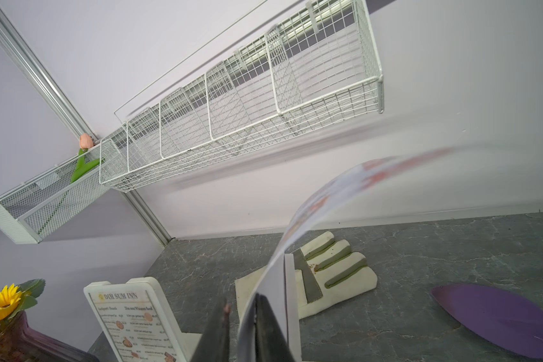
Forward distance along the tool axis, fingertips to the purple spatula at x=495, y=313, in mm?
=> Approx. 106mm.
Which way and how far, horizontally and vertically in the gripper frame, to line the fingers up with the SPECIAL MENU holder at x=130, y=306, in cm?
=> Move 15.7cm to the left and 19.0cm down.
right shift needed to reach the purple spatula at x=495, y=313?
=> Yes
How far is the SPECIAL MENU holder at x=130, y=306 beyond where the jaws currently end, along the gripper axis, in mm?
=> 139mm in the pointing direction.
